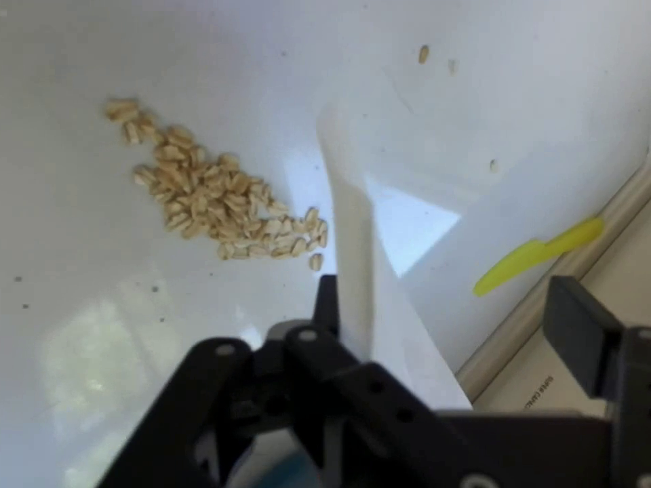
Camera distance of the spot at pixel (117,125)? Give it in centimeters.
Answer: 16.2 cm
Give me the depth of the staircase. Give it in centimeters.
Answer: There isn't a staircase in this view.
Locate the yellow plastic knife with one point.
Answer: (534,256)
